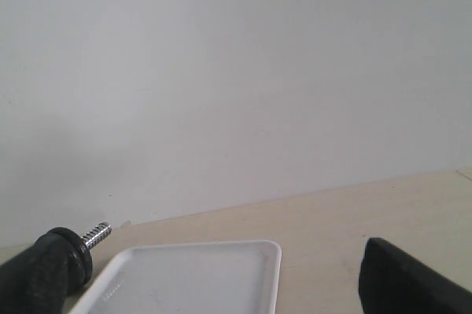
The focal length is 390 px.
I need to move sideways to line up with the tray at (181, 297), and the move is 1.7 in left.
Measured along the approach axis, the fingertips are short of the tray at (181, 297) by 11.9 in.
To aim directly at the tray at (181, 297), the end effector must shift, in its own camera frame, down.
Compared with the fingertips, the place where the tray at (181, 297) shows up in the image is lower.
